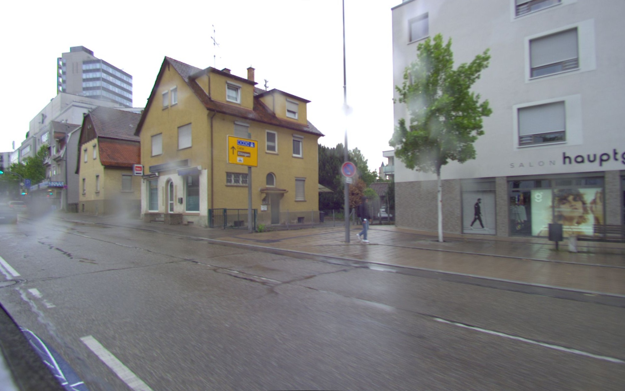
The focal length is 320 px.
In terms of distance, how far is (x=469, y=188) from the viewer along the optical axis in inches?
656

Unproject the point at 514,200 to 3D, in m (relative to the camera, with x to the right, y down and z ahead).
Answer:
(9.86, 0.29, 15.47)

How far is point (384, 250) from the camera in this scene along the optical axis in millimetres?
10997

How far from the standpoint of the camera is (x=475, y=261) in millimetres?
16289

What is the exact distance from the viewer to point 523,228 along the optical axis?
600 inches

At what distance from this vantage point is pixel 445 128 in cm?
1142

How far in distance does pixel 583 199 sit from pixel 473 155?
5.20 metres

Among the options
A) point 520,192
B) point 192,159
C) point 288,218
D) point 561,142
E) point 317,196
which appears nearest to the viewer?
point 561,142

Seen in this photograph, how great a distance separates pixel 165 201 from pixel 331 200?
19518 mm

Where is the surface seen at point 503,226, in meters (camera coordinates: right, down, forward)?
(9.38, 1.50, 15.55)

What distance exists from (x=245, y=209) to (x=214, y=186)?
2.64 m

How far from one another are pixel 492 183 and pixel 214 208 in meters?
14.9

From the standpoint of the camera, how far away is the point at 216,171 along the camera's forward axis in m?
19.0

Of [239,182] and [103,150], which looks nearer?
[239,182]

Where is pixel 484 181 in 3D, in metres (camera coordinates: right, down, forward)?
(8.80, -0.65, 16.16)

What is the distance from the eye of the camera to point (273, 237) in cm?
1469

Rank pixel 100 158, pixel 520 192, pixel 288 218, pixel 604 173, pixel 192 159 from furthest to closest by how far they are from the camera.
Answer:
pixel 100 158 > pixel 288 218 > pixel 192 159 > pixel 520 192 > pixel 604 173

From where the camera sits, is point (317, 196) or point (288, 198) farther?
point (317, 196)

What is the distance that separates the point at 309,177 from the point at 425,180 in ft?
32.1

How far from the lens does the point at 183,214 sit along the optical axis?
20.4 meters

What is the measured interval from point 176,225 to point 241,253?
4.33 meters

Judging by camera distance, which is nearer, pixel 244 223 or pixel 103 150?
pixel 244 223

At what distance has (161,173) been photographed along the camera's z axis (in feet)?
73.1
